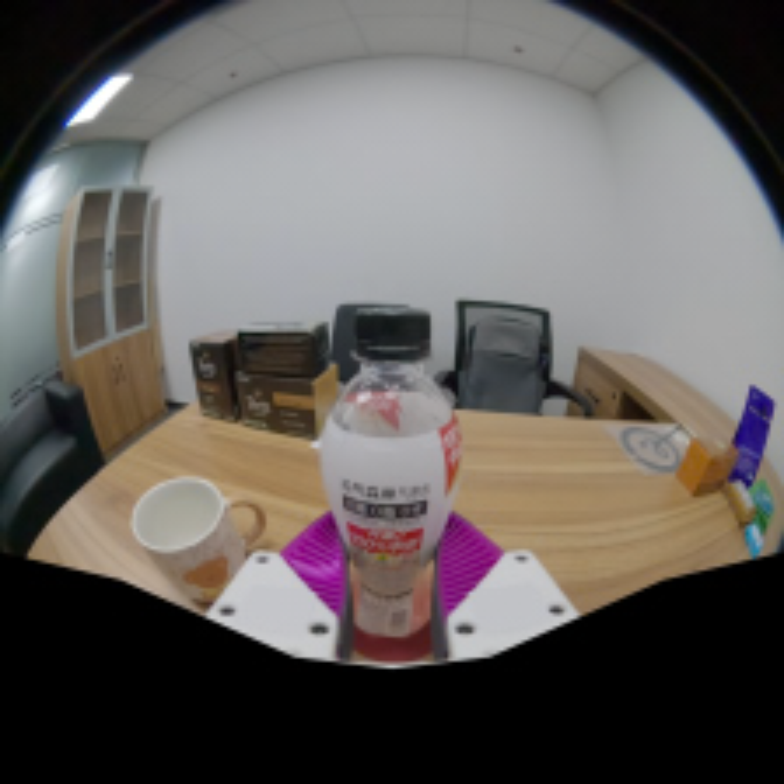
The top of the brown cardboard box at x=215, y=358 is 14.5 cm above the table.
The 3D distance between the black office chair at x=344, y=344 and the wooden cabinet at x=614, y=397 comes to 116.6 cm.
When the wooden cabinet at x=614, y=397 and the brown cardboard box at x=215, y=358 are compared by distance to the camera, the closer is the brown cardboard box.
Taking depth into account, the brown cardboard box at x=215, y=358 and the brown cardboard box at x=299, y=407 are 17.8 cm apart.
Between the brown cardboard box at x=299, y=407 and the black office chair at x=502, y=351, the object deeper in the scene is the black office chair.
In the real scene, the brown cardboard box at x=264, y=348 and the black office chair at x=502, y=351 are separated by 90.7 cm, point to point.
